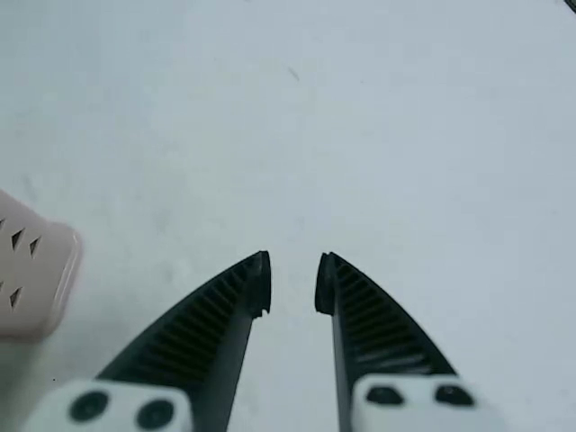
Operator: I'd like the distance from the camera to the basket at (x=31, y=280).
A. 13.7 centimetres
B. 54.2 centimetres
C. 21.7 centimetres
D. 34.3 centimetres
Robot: C.
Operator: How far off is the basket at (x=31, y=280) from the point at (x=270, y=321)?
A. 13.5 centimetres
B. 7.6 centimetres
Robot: A.
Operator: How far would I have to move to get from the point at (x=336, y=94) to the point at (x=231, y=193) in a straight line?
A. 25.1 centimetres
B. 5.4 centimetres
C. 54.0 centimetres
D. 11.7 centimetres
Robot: D.
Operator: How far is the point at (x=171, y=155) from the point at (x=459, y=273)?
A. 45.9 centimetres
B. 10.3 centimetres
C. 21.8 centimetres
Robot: C.
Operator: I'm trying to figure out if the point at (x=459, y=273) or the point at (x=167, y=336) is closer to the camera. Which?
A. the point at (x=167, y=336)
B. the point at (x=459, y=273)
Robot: A.
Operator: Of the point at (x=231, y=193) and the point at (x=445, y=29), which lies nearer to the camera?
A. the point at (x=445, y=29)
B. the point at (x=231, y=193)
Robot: B.
